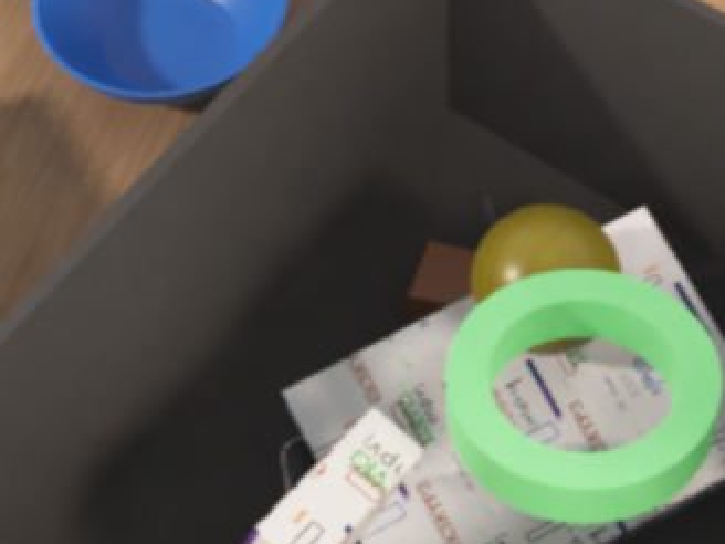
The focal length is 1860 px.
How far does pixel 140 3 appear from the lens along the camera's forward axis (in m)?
1.030

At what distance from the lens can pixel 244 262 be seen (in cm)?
87.1

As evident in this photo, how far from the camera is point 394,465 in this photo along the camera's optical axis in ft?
2.457

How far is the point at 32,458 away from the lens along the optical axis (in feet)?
2.605

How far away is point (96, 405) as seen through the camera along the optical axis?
2.686 ft

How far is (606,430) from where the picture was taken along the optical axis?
2.709 feet

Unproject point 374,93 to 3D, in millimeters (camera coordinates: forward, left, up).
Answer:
(898, -6, 85)

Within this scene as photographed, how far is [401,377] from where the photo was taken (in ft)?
2.752

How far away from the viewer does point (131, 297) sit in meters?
0.795

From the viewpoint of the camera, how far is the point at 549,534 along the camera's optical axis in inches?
31.98
